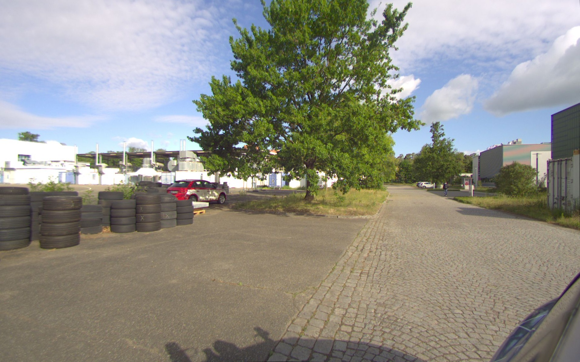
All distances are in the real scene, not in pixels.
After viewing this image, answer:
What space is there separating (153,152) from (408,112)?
59428mm

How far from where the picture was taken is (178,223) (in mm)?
9776

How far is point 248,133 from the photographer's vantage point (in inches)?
485

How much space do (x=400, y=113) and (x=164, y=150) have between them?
56.8m

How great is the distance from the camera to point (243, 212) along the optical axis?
538 inches

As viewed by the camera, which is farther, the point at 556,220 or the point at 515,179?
the point at 515,179

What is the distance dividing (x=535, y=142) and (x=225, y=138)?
67.0m

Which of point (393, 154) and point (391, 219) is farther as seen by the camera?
point (393, 154)

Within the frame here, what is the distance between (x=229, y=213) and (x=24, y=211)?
7.64m

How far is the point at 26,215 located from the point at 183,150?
2070 inches

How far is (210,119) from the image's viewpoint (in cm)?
1154

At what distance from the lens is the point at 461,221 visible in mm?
11077

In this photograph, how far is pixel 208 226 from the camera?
9.28m

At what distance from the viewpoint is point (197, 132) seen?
14310mm

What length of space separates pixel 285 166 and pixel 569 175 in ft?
41.0

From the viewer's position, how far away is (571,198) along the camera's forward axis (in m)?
13.1

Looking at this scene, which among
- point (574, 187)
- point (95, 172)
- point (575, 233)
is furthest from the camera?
point (95, 172)

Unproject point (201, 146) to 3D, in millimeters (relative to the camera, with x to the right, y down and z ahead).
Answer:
(-3972, -1392, 14107)

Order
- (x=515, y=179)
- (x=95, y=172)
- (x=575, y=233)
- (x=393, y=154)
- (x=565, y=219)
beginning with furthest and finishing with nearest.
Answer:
(x=95, y=172) > (x=393, y=154) > (x=515, y=179) > (x=565, y=219) > (x=575, y=233)

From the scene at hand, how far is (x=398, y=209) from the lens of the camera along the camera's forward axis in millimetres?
16793

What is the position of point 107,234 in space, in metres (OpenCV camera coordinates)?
(-4.67, 1.43, 7.85)

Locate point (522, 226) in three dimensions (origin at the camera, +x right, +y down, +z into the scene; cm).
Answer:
(787, 157, 1001)

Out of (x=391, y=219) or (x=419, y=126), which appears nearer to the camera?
(x=391, y=219)
